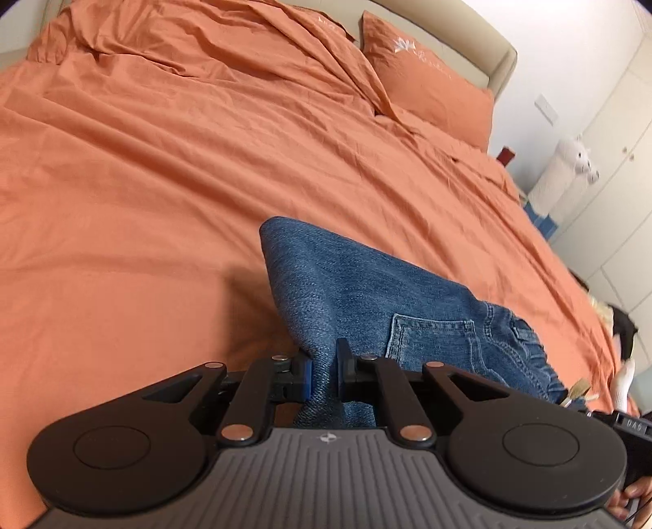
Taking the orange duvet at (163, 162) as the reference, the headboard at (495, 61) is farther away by 77.9 centimeters.
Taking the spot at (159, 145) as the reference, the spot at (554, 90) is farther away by 100.5 centimeters.
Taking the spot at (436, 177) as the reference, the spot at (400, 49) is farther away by 19.5 centimeters.
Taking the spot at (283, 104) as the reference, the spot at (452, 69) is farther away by 43.7 centimeters.
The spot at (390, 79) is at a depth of 86.5 centimeters.
